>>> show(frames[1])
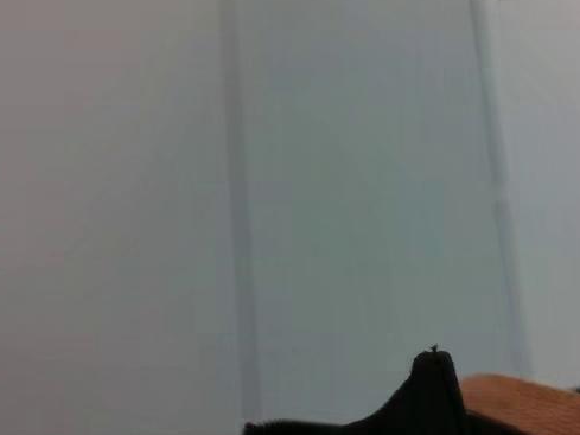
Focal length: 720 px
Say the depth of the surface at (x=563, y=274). 76.6 centimeters.
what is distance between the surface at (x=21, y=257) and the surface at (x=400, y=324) 35.2 centimeters.
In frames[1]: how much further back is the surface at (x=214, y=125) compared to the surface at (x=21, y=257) 12.6 centimeters.
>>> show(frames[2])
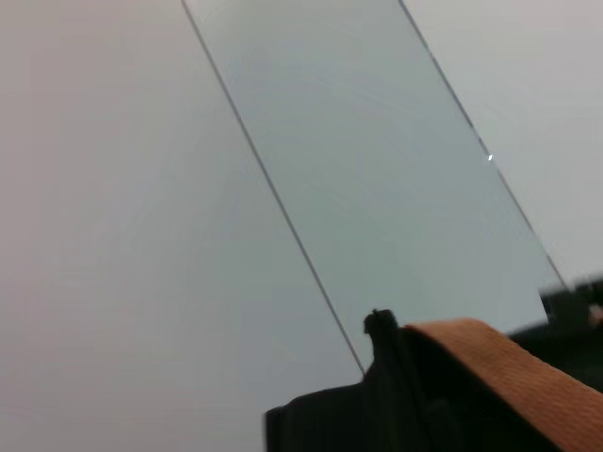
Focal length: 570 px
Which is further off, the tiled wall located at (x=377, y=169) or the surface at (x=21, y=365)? The tiled wall located at (x=377, y=169).
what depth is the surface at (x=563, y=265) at 74.6 centimeters.
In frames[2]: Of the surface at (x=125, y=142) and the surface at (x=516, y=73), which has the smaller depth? The surface at (x=125, y=142).
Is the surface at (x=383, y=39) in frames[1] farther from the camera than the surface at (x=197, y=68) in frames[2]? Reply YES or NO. YES.
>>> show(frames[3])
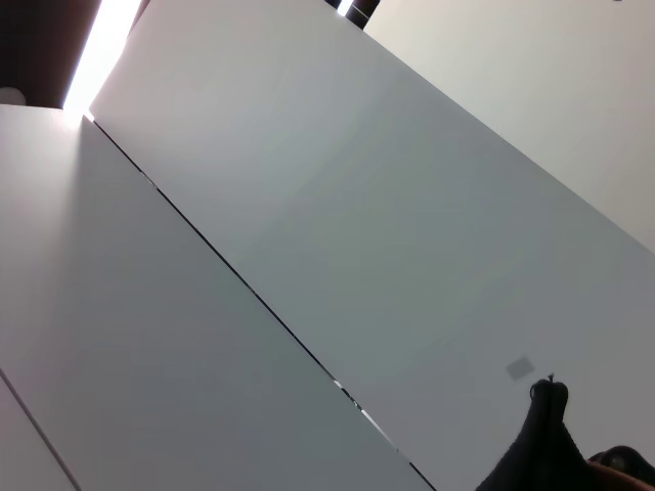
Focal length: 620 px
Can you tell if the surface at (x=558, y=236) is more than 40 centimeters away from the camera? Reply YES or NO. YES.
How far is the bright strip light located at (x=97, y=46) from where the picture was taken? 260.3 centimeters.
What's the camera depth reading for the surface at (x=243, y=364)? 76.6 centimeters.
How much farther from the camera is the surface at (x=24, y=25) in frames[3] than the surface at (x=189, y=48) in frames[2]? 187.6 centimeters.
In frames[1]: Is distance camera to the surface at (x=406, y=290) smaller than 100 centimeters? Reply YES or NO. YES.
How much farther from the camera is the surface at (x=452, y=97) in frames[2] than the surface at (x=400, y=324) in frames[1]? 13.0 centimeters.
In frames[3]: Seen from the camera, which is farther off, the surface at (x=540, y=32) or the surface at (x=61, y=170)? The surface at (x=540, y=32).
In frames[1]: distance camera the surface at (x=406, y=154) 71.9 centimeters.
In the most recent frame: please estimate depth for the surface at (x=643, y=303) 67.1 centimeters.
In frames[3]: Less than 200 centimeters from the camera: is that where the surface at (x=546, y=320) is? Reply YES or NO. YES.
